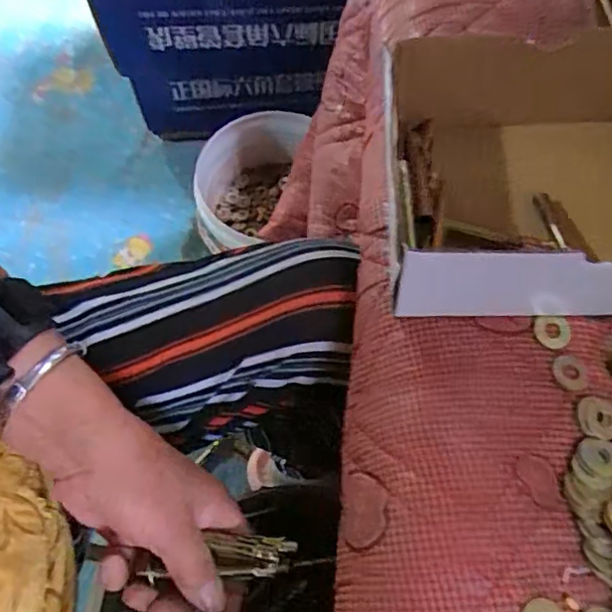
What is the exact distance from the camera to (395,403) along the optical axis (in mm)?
303

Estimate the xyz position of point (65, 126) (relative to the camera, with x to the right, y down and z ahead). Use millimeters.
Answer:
(-426, -317, 1037)

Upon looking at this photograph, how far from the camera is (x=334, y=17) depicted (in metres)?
0.740

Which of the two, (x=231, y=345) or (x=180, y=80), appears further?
(x=180, y=80)

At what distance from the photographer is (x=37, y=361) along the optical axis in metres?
0.303

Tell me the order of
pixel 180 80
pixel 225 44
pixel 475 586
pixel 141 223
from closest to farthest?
pixel 475 586 → pixel 225 44 → pixel 180 80 → pixel 141 223

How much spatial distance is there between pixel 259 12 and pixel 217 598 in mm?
671

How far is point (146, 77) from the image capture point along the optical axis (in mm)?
863

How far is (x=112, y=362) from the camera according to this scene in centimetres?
36.4

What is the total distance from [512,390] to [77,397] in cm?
22.0

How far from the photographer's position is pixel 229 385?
14.70 inches

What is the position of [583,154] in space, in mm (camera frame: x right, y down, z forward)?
(161, -88, 336)

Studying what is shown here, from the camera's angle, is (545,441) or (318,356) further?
(318,356)

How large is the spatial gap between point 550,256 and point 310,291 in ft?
0.503

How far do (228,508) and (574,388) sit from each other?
19.9cm

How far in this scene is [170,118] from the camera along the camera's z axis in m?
0.958

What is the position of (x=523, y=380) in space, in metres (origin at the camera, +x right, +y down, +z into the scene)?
(0.110, 0.038, 0.297)

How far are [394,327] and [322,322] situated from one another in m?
0.061

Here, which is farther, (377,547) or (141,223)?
(141,223)

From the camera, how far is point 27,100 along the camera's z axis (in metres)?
1.021

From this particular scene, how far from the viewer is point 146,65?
83.2 centimetres

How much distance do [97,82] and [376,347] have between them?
38.16 inches

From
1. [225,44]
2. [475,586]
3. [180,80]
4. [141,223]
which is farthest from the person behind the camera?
[141,223]
